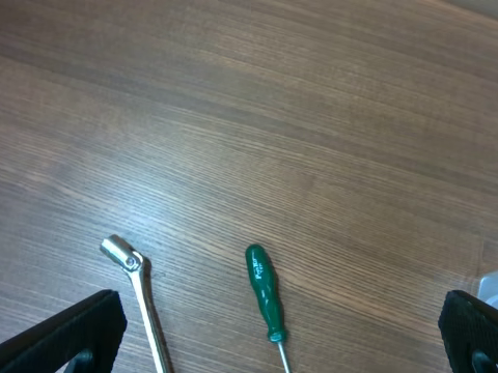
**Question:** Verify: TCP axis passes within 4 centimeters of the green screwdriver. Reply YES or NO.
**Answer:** NO

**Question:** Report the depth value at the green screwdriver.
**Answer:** 25.8 centimeters

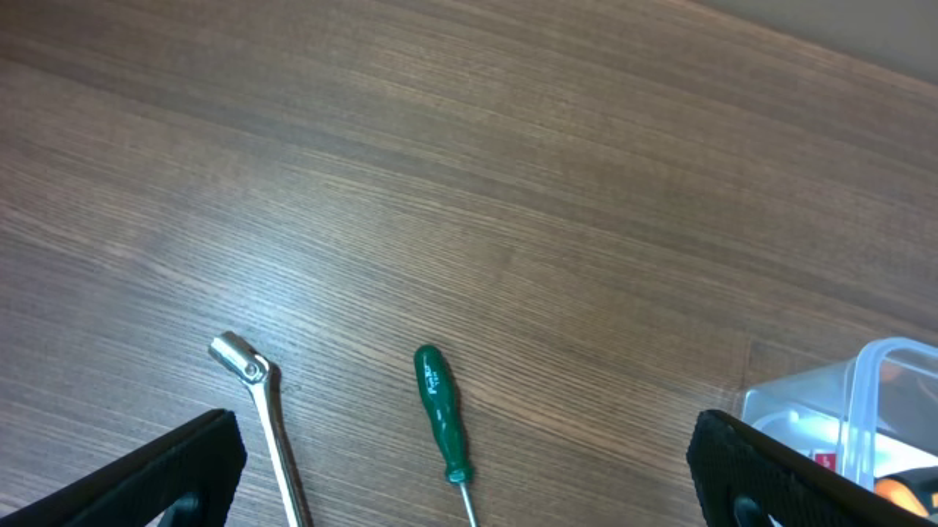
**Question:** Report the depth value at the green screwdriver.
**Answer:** 25.7 centimeters

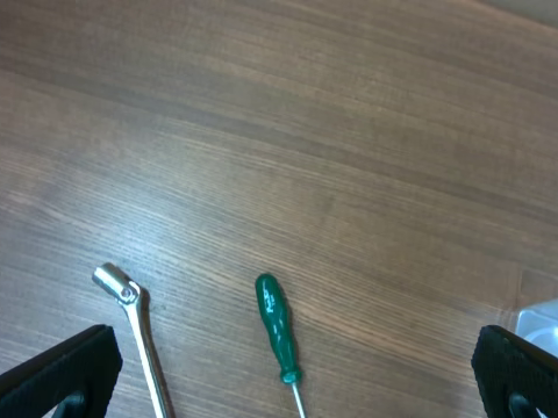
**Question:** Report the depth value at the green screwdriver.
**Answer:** 25.8 centimeters

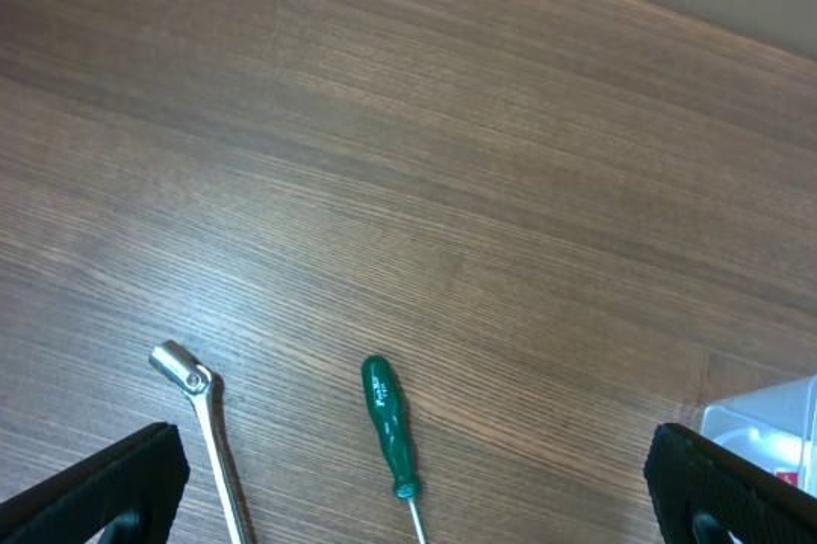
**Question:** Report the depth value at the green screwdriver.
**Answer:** 25.8 centimeters

